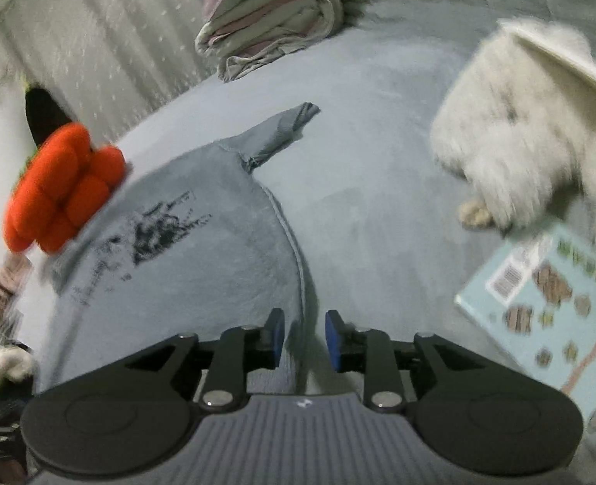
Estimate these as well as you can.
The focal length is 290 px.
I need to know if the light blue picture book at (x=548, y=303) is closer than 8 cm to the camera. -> nope
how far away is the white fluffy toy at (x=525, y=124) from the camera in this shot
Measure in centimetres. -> 12.6
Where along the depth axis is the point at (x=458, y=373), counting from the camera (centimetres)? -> 6.0
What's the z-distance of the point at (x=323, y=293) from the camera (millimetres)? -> 176
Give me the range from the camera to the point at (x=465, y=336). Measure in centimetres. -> 12.1
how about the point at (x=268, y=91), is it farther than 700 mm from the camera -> nope
